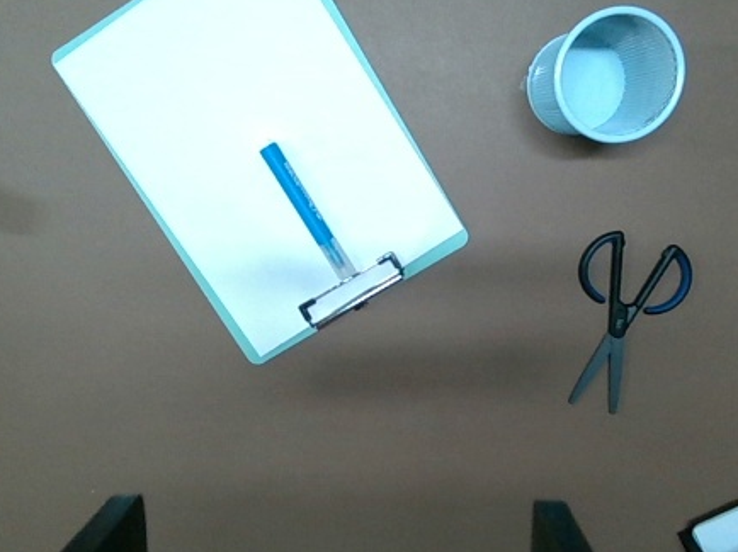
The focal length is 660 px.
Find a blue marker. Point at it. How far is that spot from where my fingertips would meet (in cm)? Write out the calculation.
Where the fingertips would meet: at (345, 517), depth ≈ 16.4 cm
Blue marker: at (272, 155), depth ≈ 53.7 cm
Ahead = object depth − fingertip depth = 53.7 − 16.4 = 37.3 cm
Right of the fingertips ≈ -8.3 cm
Down from the fingertips ≈ -16.0 cm
Total distance = √(ahead² + right² + down²) = √(37.3² + (-8.3)² + (-16.0)²) = 41.4 cm
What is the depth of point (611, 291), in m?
0.572
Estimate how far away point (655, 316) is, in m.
0.579
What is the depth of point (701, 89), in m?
0.541
